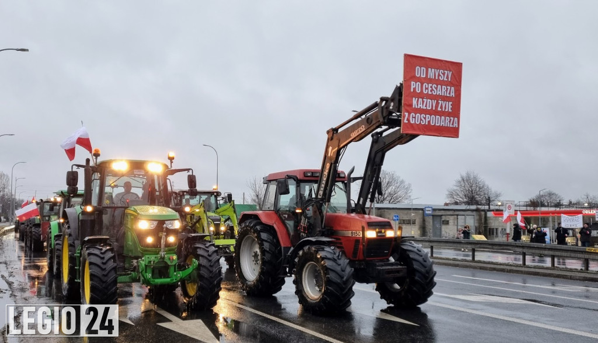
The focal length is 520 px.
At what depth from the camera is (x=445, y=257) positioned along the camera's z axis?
21984 millimetres

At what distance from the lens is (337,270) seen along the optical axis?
8.10 metres

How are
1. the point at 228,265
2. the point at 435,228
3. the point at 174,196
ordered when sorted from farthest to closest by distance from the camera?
1. the point at 435,228
2. the point at 228,265
3. the point at 174,196

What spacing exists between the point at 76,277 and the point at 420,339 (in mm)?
6316

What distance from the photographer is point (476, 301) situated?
10.1 m

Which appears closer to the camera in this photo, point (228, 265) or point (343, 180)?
point (343, 180)

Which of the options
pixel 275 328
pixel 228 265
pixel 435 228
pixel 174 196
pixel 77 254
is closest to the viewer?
pixel 275 328

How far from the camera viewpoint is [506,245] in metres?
19.1

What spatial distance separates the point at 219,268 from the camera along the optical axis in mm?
8578

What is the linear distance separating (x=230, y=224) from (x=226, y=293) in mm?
6595

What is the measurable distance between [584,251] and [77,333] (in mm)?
14791

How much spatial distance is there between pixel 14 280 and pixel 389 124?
384 inches

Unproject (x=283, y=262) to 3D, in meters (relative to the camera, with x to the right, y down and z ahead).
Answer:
(-0.30, 1.76, 9.96)

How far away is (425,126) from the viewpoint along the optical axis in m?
8.59

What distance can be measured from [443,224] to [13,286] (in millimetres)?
49212

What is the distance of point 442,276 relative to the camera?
48.4ft

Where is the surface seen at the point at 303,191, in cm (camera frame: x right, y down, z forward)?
(9, 38, 1005)

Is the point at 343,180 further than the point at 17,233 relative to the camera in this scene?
No

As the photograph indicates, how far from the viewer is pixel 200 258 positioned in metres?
8.56

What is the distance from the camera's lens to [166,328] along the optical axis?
294 inches

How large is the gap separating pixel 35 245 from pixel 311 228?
1730 centimetres

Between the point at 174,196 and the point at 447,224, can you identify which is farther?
the point at 447,224

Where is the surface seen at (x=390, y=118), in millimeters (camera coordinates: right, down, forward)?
(1533, -896, 8656)
